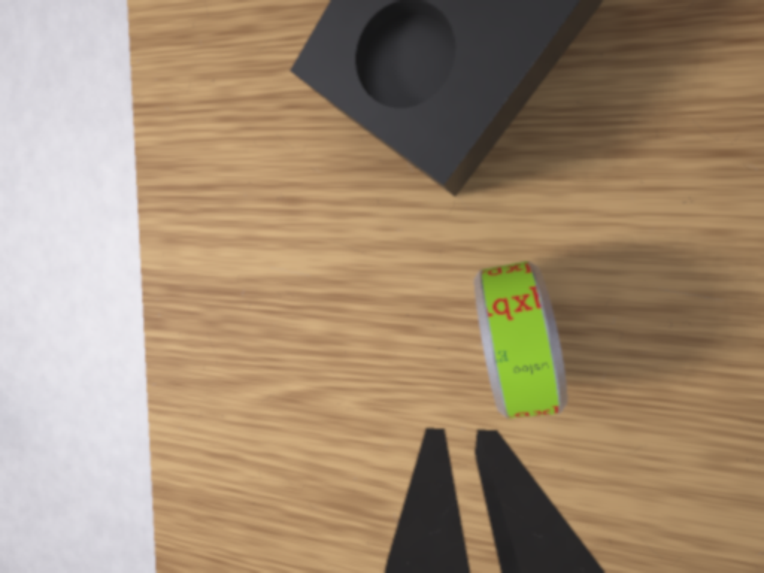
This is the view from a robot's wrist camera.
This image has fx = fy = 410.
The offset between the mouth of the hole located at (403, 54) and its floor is 14 mm.
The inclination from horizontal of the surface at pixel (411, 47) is 0°.
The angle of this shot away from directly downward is 16°.
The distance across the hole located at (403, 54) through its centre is 50 mm.
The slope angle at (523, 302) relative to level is 38°.
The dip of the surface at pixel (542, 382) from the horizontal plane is 17°.
